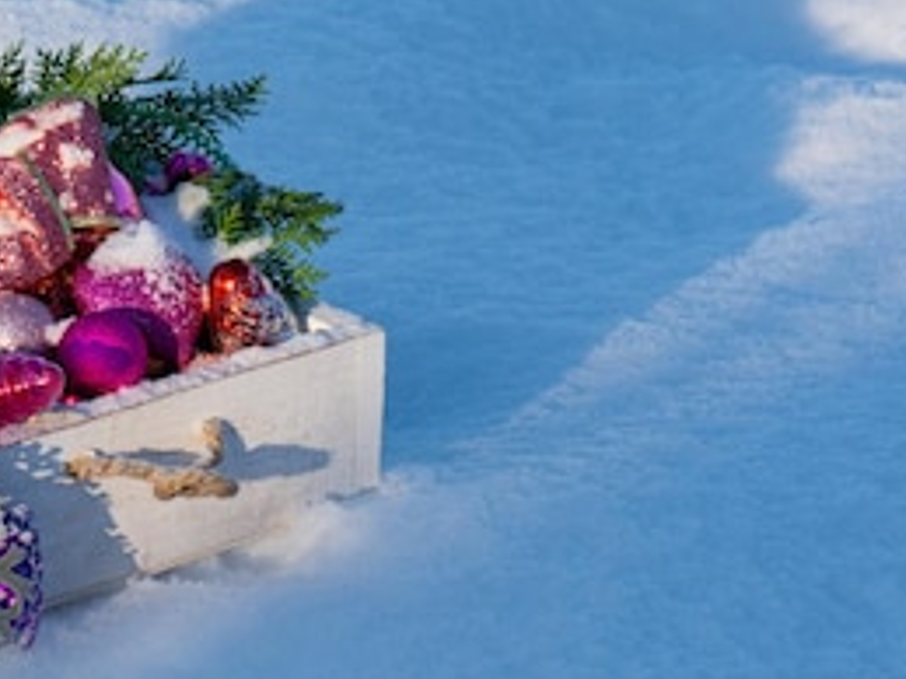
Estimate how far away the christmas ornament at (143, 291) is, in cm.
347.5
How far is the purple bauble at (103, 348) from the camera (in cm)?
338.1
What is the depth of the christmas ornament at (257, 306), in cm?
351.4
